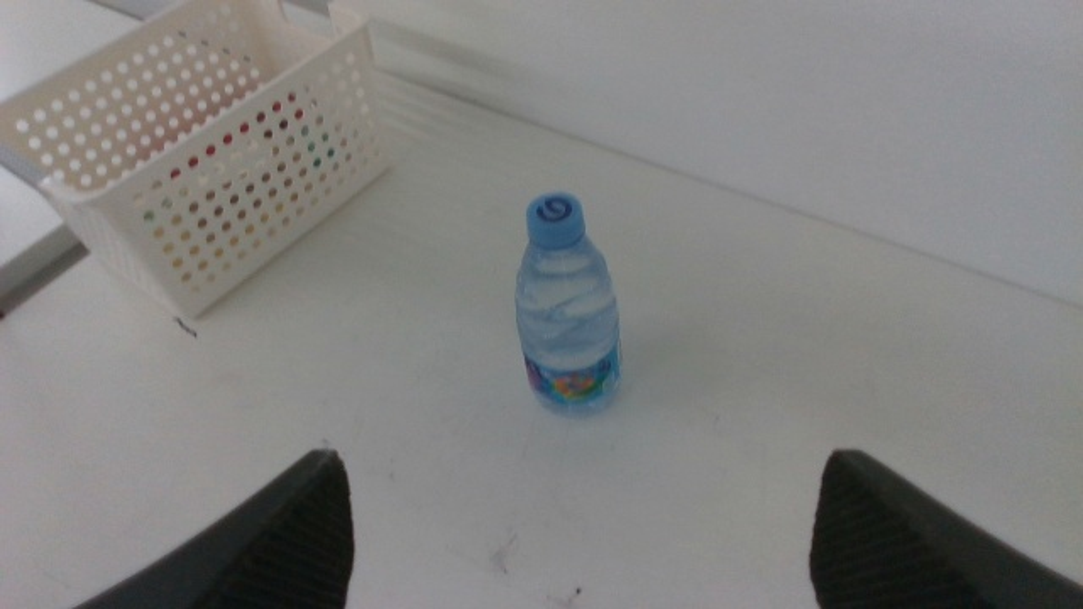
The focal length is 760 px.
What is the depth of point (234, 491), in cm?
51.6
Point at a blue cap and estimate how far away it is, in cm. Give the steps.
Pixel: (554, 212)
Edges: (527, 220), (582, 220)
Span in pixels = 582 - 527 = 55 px
True span ≈ 3.0 cm
Distance = focal length × true span / span in pixels = 760 × 3.0 / 55 = 41.5 cm
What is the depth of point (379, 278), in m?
0.637
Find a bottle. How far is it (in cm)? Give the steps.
Pixel: (566, 298)
Edges: (517, 309), (615, 299)
Span in pixels = √((615 - 517)² + (309 - 299)²) = 99 px
True span ≈ 5.8 cm
Distance = focal length × true span / span in pixels = 760 × 5.8 / 99 = 44.5 cm
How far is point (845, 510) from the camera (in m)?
0.107
